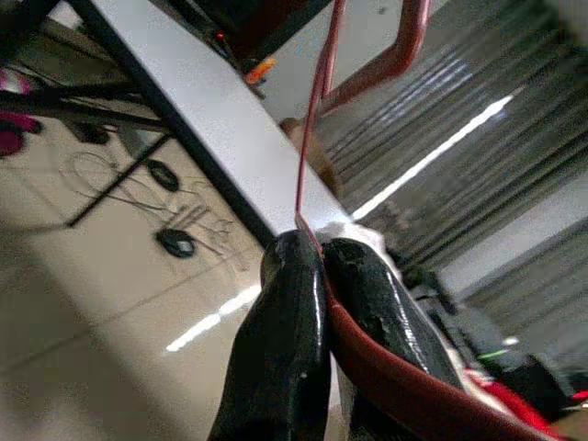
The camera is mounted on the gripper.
Q: Point x=239, y=213 farther than point x=334, y=271 by? In cm, please. Digits only.
A: 37.0
Q: Point x=24, y=122 vs point x=366, y=265, which is nearer the lens?
A: point x=366, y=265
Q: Depth of point x=109, y=332 from the viewer? In cm, please. Digits only.
A: 95.2
Q: Camera-to-point x=264, y=209 range? In cm, please. Digits only.
A: 46.2
Q: how about point x=247, y=221, is it farther than 24 cm from the camera
Answer yes or no.
A: yes
